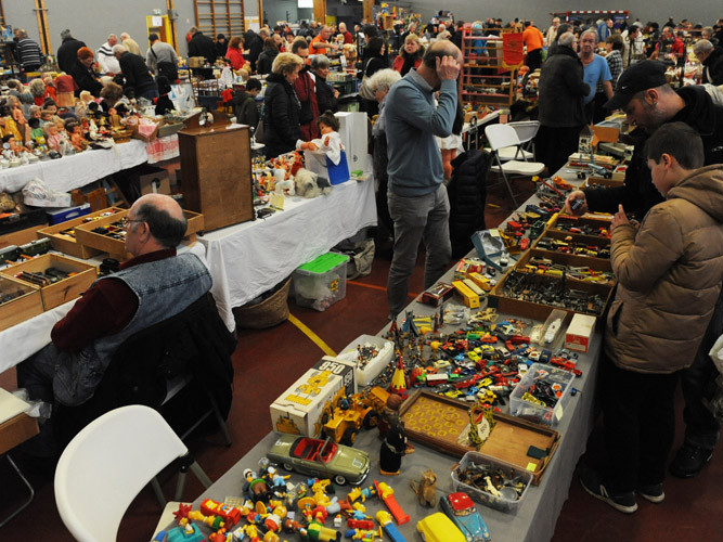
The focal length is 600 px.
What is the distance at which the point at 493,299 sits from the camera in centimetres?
280

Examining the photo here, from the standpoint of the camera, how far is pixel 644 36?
627 inches

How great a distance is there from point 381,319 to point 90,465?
287 centimetres

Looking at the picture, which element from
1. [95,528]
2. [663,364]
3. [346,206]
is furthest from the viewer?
[346,206]

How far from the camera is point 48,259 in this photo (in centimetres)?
311

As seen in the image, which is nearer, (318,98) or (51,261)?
(51,261)

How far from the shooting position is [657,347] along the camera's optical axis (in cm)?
229

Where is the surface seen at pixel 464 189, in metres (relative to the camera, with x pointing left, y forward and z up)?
(-0.86, 5.03, 0.68)

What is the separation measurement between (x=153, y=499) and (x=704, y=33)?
14808 mm

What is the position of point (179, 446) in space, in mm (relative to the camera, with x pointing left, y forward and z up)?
(623, 2044, -599)

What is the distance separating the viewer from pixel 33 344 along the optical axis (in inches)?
106

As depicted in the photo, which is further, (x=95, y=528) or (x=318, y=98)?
(x=318, y=98)

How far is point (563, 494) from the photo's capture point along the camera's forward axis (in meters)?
2.26

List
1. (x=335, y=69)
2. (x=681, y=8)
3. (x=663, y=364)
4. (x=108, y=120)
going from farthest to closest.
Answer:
(x=681, y=8), (x=335, y=69), (x=108, y=120), (x=663, y=364)

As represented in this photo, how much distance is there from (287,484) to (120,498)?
53 cm

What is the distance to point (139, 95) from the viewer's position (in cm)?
845

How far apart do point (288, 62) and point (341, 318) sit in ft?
8.31

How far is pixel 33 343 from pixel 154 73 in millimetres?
9404

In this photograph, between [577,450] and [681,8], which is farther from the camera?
[681,8]

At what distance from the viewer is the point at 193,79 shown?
11.3 meters

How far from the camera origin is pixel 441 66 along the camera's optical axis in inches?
129

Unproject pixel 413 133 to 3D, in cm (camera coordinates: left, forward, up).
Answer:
(-30, 350, 80)

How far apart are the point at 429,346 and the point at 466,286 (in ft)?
1.78
